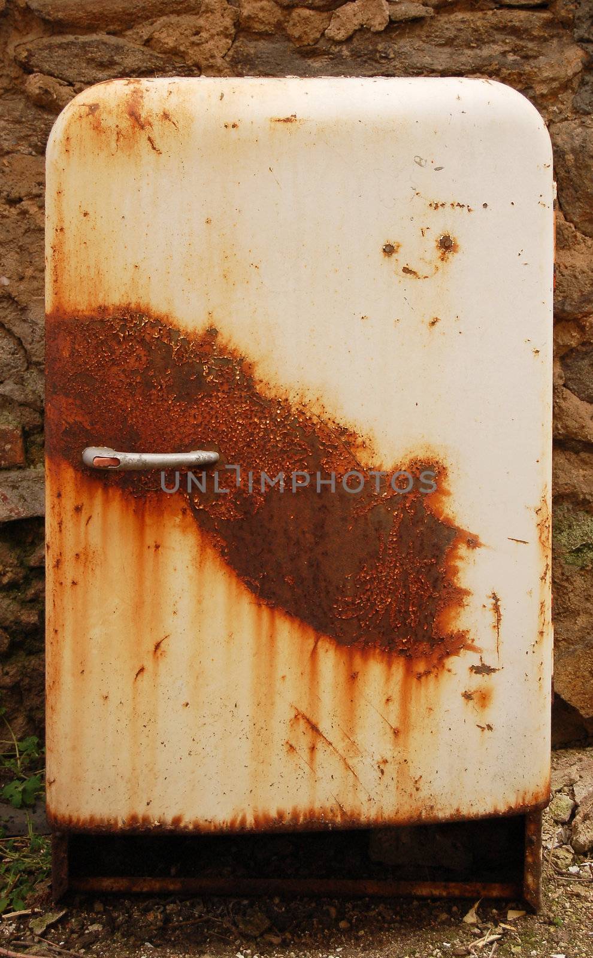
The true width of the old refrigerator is 23.9 in.
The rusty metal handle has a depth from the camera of 45.2 in.
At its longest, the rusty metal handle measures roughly 6.3 in.
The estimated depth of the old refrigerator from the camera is 46.8 in.
